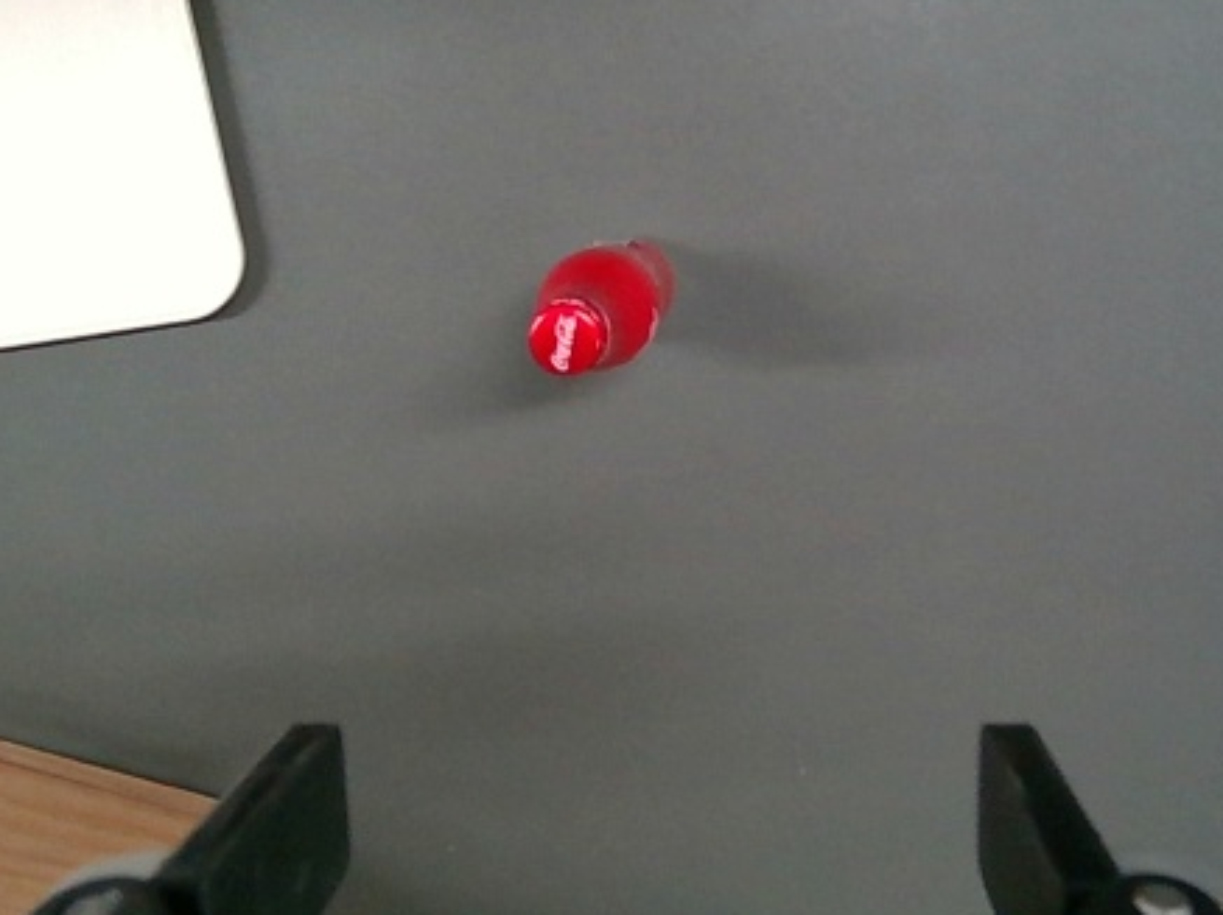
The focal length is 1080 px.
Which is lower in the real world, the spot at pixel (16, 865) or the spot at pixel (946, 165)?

the spot at pixel (946, 165)

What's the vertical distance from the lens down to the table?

0.571 m

